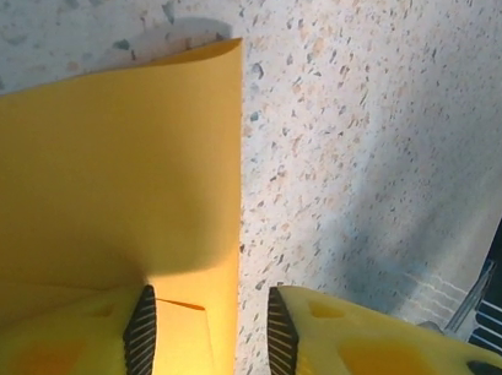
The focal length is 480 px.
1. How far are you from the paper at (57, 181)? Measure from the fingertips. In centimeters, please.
4.3 centimeters
